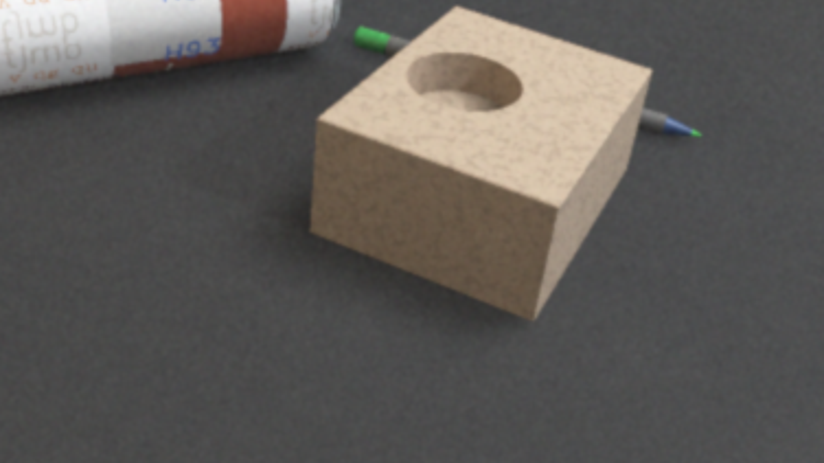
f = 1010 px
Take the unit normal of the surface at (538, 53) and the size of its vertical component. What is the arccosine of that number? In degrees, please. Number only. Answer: 0
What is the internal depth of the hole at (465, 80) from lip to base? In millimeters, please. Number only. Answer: 15
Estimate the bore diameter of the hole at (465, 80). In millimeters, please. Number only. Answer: 38
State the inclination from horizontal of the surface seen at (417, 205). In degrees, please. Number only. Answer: 90
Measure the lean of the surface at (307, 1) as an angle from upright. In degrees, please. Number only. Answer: 10
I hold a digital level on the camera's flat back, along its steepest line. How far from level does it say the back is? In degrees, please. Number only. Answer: 52
